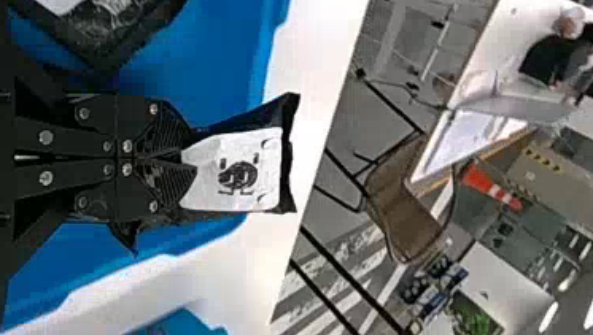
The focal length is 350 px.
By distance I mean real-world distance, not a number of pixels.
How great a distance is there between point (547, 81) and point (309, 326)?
3.604 metres

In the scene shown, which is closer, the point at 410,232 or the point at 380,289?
the point at 410,232

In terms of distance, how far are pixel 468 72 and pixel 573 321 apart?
794.9 centimetres

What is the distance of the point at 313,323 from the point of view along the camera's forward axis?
13.118 feet

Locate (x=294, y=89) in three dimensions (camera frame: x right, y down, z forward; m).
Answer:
(-0.002, -0.092, 0.403)

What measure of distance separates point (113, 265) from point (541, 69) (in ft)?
4.310

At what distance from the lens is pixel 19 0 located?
177 mm

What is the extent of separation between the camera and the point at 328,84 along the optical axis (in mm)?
435

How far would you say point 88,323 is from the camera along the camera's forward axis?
40.7 cm

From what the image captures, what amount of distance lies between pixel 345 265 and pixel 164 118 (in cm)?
361.5

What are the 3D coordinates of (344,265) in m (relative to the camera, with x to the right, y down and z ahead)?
(0.491, 1.012, 3.552)

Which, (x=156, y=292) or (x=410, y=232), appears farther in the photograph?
(x=410, y=232)

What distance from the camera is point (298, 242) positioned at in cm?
249.1

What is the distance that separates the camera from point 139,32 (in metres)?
0.233

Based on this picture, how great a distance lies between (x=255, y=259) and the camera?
1.894 ft

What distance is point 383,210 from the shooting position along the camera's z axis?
186.6cm

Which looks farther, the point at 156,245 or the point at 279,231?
the point at 279,231
